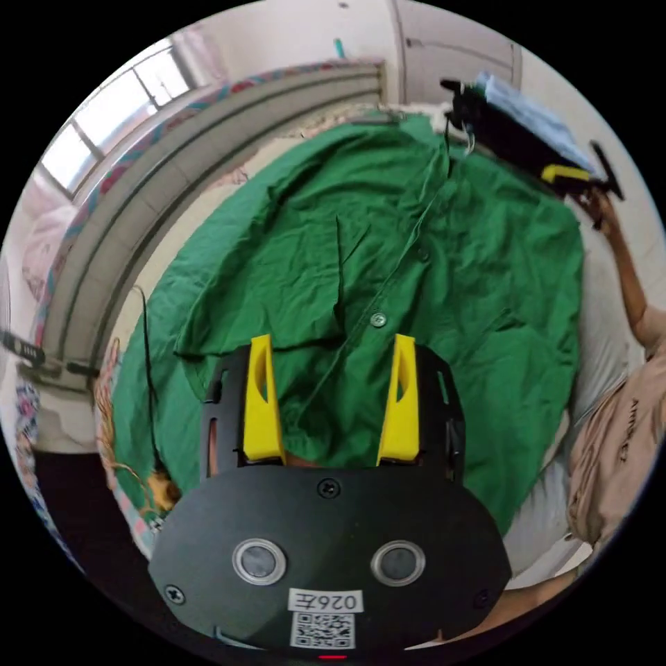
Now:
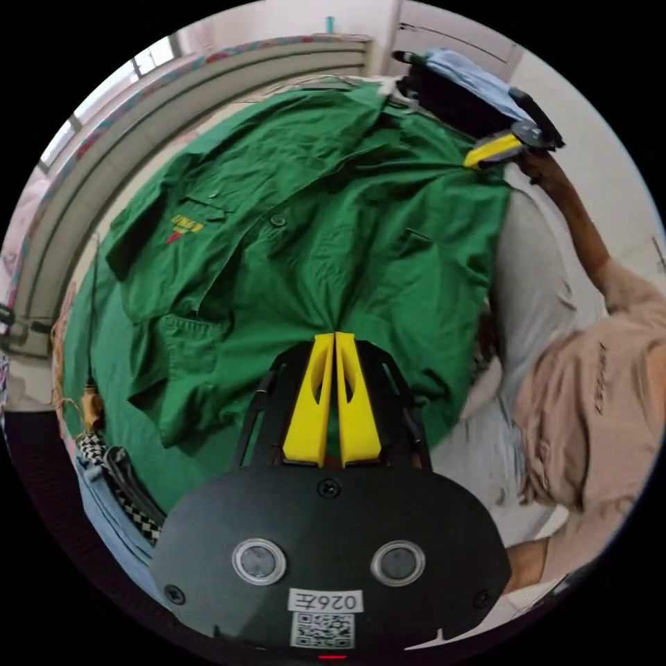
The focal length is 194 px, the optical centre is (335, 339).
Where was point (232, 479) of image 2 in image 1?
on the gripper
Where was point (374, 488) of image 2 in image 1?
on the gripper
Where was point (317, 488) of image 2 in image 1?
on the gripper
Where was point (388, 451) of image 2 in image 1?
on the gripper
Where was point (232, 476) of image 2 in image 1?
on the gripper
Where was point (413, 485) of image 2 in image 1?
on the gripper
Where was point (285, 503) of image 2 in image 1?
on the gripper
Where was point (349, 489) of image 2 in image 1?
on the gripper
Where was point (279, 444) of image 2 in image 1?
on the gripper
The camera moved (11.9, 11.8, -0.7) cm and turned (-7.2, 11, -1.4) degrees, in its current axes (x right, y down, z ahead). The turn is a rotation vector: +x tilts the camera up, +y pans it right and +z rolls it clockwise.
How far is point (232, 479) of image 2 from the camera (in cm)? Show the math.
In image 1: it moves with the camera, so can't triangulate
Depth ~ 4.5 cm
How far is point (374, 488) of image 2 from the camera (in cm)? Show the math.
In image 1: it moves with the camera, so can't triangulate
Depth ~ 4.5 cm
